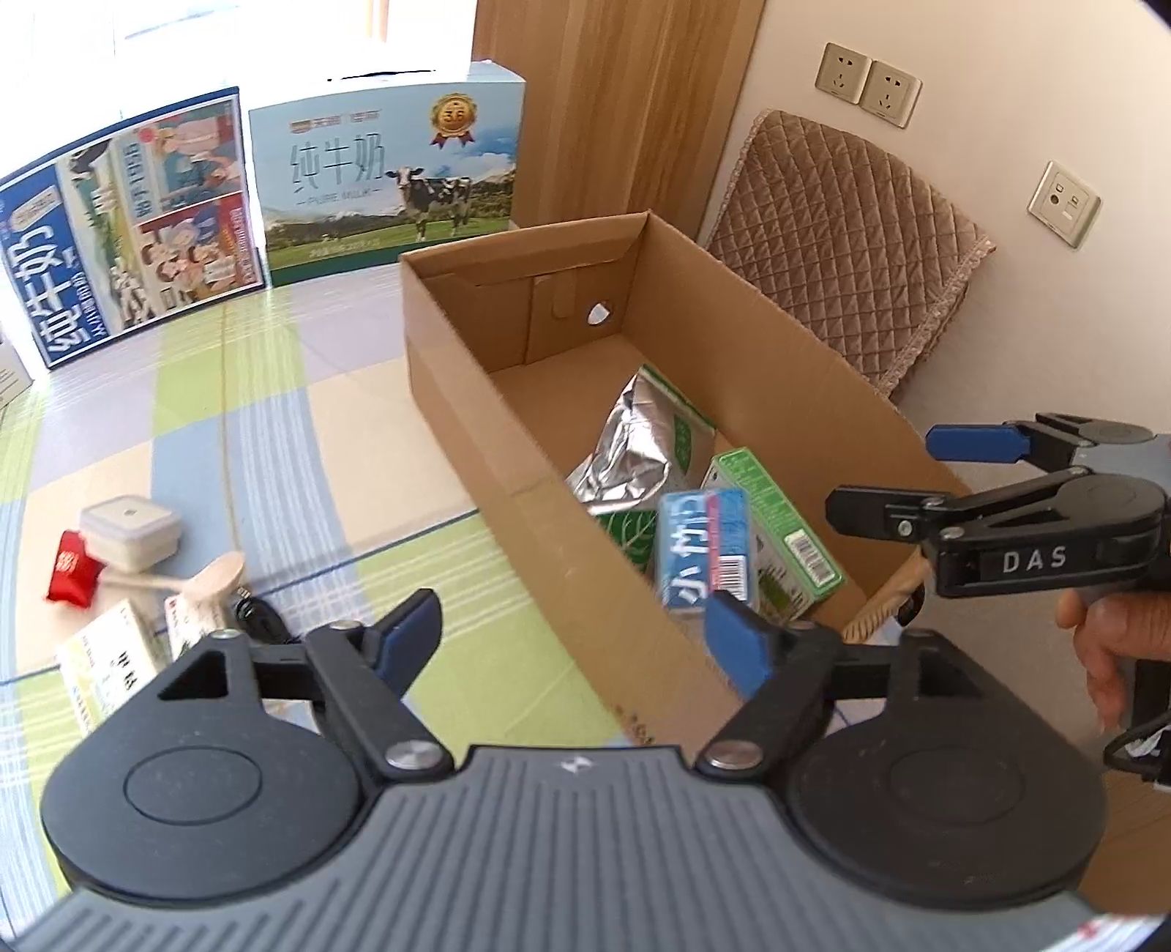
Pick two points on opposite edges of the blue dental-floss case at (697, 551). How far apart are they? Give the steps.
Physical size ≈ 5.2 cm
Endpoints: (654, 555), (750, 548)
Size in pixels = √((750 − 654)² + (555 − 548)²) = 96 px
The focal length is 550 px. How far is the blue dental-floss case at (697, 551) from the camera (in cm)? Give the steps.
Depth = focal length × physical size / size in pixels = 550 × 5.2 / 96 = 29.8 cm
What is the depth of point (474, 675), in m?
0.295
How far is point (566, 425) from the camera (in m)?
0.428
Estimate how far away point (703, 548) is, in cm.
28.1
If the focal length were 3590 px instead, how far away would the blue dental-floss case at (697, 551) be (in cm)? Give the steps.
Depth = focal length × physical size / size in pixels = 3590 × 5.2 / 96 = 194.5 cm
